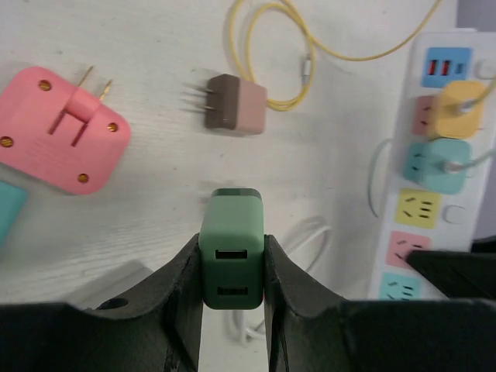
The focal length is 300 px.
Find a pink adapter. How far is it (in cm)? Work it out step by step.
Position in the image: (62, 139)
Endpoints: (34, 176), (81, 88)
Span in the image = √((81 - 34)² + (176 - 88)²) = 100 px
Actual span ≈ 5.6 cm
Distance = focal length × actual span / span in the image = 300 × 5.6 / 100 = 16.8 cm
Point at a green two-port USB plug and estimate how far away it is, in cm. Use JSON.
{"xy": [231, 260], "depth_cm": 11.6}
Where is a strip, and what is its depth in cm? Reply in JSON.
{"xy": [434, 217], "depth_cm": 27.0}
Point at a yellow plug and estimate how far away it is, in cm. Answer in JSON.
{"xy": [463, 108], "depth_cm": 22.5}
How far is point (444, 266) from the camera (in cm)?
26.7
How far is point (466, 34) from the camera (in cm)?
25.8
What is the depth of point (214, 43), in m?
0.244
